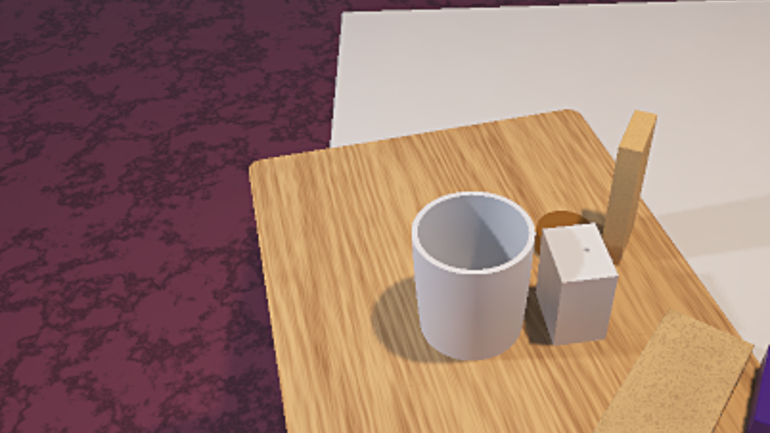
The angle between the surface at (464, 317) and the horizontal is 88°.
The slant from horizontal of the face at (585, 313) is 90°.
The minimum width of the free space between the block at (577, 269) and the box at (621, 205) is 3.6cm.
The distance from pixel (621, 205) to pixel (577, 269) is 9.4cm.
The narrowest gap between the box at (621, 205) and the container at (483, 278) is 9.0cm.
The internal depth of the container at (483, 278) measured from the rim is 9.9cm.
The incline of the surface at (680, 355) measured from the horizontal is 0°.
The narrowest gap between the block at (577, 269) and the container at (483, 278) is 1.5cm.
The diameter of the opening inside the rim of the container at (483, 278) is 8.4cm.
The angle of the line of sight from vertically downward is 49°.
